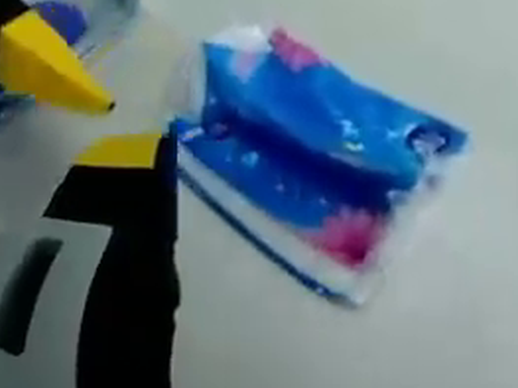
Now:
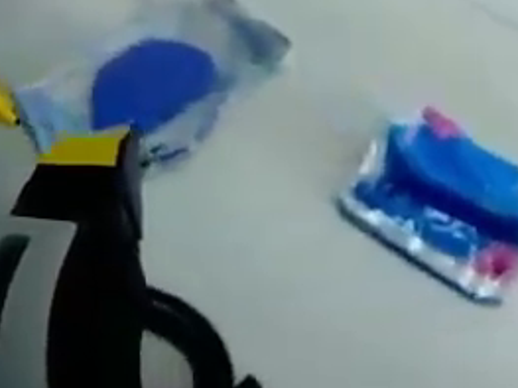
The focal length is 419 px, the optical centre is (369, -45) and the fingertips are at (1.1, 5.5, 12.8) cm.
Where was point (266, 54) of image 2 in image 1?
out of view
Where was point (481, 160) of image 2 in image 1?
[346, 96]
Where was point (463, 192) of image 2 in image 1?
[308, 136]
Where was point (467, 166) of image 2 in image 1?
[321, 103]
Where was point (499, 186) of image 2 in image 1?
[369, 130]
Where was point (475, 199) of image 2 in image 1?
[326, 148]
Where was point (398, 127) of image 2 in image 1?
[222, 50]
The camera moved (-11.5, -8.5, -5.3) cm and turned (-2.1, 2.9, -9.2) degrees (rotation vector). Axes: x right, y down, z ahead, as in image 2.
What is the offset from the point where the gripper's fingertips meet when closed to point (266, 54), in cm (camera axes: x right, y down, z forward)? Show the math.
Same point in image 1: out of view, so can't triangulate
Depth ≈ 31.7 cm
Right of the camera ≈ -8.1 cm
Down from the camera ≈ 7.8 cm
From the fingertips = (right, down, depth) − fingertips = (-8.1, 7.8, 31.7) − (1.1, 5.5, 12.8) = (-9.2, 2.3, 18.9) cm
Between the fingers? no
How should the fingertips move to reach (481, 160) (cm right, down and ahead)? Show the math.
Same point in image 1: (346, 96)
Lens distortion: too large to triangulate
Depth ≈ 26.8 cm
Right of the camera ≈ 8.1 cm
Down from the camera ≈ 14.8 cm
From the fingertips = (right, down, depth) − fingertips = (8.1, 14.8, 26.8) − (1.1, 5.5, 12.8) = (7.0, 9.3, 14.0) cm
Between the fingers? no
